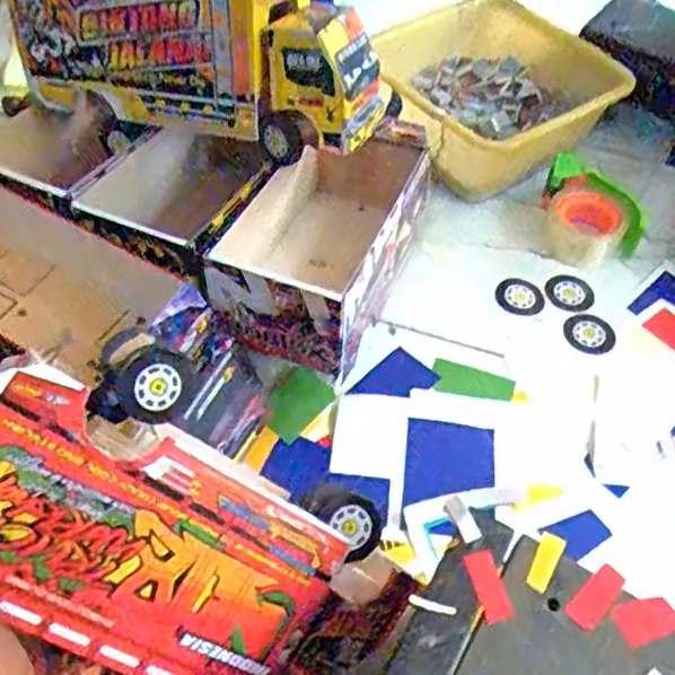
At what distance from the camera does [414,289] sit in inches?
31.31

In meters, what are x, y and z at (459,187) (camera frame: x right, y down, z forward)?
(0.150, -0.183, 0.855)

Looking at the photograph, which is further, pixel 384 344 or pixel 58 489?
pixel 384 344

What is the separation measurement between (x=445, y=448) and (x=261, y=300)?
241 mm

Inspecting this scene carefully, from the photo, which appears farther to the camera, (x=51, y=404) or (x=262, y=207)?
(x=262, y=207)

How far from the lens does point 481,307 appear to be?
0.791m

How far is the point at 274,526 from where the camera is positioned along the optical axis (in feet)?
1.509

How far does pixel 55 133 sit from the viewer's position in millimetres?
717

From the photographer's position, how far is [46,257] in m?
0.663

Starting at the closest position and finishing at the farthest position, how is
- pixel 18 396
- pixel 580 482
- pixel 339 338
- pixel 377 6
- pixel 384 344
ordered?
pixel 18 396, pixel 339 338, pixel 580 482, pixel 384 344, pixel 377 6

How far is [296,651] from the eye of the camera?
47.0 cm

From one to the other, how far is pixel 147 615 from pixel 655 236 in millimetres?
705

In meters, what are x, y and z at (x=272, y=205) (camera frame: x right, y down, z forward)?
(-0.062, -0.126, 0.671)

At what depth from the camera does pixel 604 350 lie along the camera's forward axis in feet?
2.510

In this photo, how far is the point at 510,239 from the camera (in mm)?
842

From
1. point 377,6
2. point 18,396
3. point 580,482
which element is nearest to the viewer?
point 18,396

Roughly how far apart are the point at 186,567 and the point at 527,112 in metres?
0.726

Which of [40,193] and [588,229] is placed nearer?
[40,193]

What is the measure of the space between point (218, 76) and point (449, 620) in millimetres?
479

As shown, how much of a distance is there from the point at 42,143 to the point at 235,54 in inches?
10.18

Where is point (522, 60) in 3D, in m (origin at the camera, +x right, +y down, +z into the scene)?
(0.246, -0.370, 0.932)

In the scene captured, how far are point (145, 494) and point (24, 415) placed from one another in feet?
0.277

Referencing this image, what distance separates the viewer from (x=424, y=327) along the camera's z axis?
781 mm
